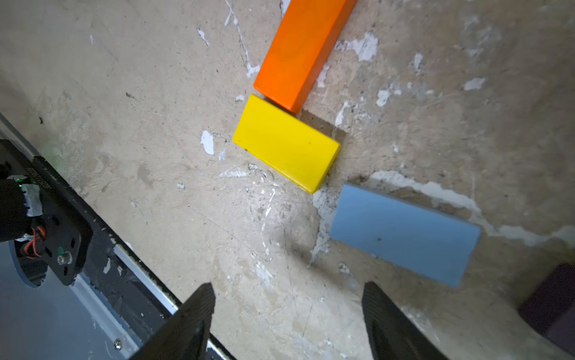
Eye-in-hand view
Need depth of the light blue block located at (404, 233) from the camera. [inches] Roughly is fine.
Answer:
4 in.
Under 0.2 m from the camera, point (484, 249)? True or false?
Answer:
True.
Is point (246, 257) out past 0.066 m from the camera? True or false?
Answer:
True.
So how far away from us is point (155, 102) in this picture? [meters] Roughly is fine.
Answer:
0.17 m.
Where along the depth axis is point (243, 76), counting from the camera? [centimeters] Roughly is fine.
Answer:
14 cm.
